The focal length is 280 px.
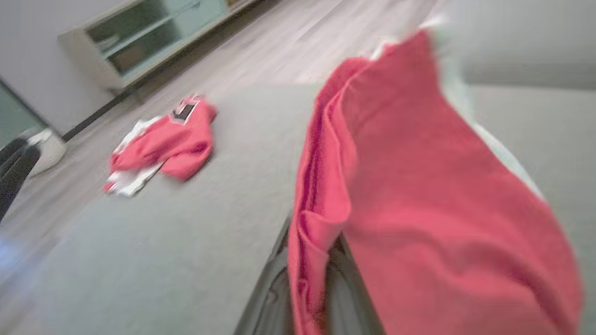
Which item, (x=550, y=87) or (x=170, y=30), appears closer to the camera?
(x=550, y=87)

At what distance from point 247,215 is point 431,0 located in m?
1.81

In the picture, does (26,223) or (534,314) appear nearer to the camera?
(534,314)

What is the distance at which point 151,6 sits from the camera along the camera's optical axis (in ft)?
6.31

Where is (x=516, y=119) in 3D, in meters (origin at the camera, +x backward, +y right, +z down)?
(-0.256, 0.209, -0.047)

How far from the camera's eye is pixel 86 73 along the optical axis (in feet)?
6.13

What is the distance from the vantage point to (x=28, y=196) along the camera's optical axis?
1.47 m

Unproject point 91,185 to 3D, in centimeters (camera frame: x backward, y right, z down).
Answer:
(-130.3, -96.8, 8.3)

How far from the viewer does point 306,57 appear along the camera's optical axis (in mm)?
1537

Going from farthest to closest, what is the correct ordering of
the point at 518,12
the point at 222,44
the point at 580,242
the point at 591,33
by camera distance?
the point at 222,44
the point at 518,12
the point at 591,33
the point at 580,242

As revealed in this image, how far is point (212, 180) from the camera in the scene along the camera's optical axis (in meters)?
0.34

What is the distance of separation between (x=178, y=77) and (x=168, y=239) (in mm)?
1998

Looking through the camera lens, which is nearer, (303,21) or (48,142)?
(48,142)

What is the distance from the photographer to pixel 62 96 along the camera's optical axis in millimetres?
1800

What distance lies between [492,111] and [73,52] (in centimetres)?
223.3

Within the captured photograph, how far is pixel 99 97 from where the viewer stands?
6.453 feet

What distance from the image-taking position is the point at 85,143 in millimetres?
1722

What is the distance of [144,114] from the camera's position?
1.73 m

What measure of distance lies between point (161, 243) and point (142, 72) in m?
1.85

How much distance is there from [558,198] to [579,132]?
0.282 feet

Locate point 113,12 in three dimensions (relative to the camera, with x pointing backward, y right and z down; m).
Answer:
(-1.653, -1.057, -0.893)

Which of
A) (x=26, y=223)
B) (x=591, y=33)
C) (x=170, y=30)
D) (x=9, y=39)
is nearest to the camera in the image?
(x=591, y=33)

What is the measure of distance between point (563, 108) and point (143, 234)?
461mm
